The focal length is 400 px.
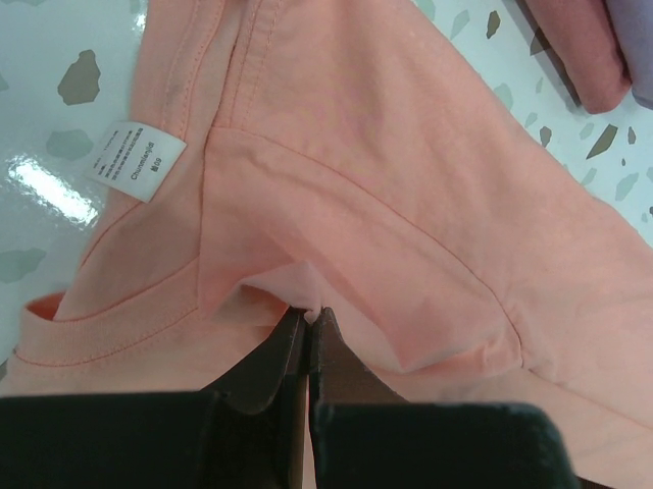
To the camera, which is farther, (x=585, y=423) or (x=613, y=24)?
(x=585, y=423)

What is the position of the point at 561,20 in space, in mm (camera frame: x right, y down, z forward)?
(105, -105, 181)

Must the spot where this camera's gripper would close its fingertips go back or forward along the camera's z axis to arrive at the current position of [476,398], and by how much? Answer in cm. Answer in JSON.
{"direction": "back", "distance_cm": 11.5}

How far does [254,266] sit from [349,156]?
6.6 cm

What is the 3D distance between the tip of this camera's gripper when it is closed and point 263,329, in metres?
0.053

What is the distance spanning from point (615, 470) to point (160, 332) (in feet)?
1.223

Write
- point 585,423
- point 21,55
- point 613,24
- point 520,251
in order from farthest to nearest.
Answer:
point 585,423
point 520,251
point 613,24
point 21,55

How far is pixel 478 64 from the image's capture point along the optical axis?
195 mm

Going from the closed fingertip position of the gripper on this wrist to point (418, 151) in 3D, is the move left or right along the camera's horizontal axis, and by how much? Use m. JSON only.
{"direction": "right", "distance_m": 0.049}

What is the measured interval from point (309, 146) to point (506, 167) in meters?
0.103

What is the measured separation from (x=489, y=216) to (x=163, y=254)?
16.1 cm

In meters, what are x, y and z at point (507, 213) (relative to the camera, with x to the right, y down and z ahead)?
(0.094, -0.019, 0.214)

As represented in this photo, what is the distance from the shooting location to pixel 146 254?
159mm

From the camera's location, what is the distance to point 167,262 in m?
0.166

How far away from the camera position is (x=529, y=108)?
0.211 metres

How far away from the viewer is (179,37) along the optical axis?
0.148 metres

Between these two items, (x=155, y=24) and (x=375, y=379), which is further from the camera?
(x=155, y=24)

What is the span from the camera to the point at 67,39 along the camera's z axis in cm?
14.0

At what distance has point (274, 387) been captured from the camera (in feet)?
0.248

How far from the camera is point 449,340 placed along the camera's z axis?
0.724 feet

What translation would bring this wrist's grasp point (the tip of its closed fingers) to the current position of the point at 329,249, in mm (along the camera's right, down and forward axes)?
(6, -24, 39)

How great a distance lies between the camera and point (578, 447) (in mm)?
302

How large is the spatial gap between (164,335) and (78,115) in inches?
3.64

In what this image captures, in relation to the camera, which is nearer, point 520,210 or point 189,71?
point 189,71

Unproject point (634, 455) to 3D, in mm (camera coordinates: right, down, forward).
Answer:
(248, 172, 325)

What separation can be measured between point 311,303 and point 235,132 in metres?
0.076

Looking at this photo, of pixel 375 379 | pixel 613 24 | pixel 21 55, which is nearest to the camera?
pixel 375 379
